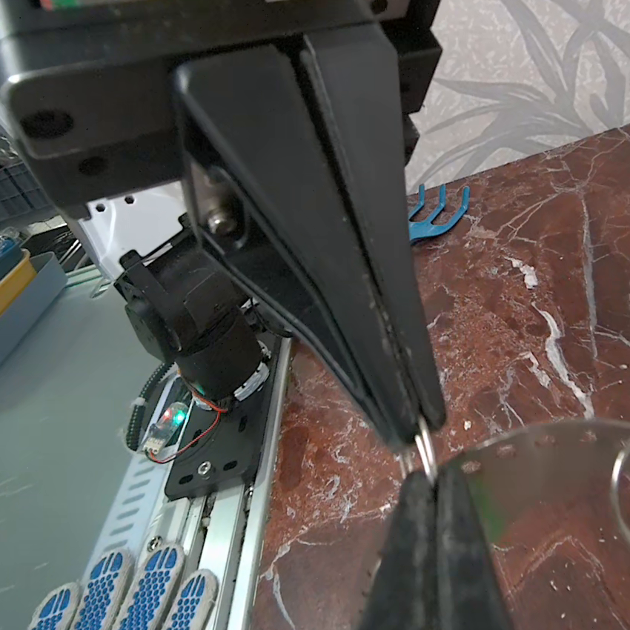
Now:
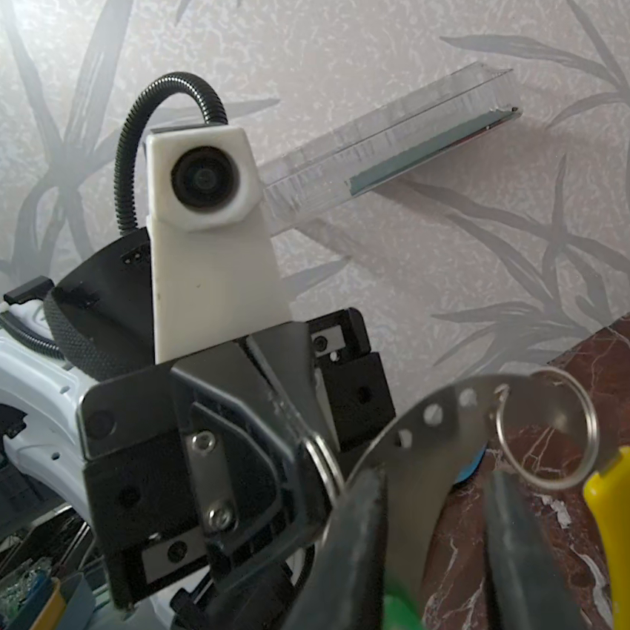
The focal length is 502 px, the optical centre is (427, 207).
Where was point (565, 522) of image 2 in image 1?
[531, 283]
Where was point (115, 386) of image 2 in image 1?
moved
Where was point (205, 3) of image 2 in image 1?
out of view
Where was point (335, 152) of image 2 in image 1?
out of view
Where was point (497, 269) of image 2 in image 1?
[515, 42]
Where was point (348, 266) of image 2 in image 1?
out of view
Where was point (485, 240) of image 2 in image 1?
[509, 4]
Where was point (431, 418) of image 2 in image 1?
moved
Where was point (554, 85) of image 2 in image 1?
out of view
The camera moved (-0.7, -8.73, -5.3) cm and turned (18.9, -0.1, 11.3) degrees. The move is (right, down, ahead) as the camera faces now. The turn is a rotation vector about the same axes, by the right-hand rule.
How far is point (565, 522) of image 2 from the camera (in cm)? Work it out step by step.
Match in image 1: (531, 283)
Lens distortion: small, but non-square pixels can throw off triangulation
Depth by eye ≈ 47.3 cm
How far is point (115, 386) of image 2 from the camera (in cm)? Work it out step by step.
Match in image 1: it moved, so can't triangulate
Depth by eye ≈ 15.6 cm
